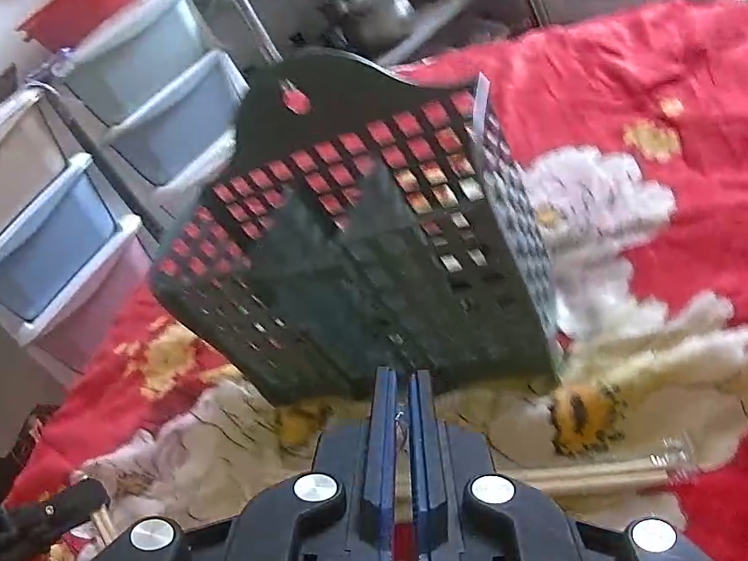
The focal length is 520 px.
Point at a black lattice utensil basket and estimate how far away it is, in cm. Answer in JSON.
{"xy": [365, 229], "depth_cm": 19.0}
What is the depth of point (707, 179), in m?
0.257
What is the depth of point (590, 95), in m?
0.380
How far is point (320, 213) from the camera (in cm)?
26.9
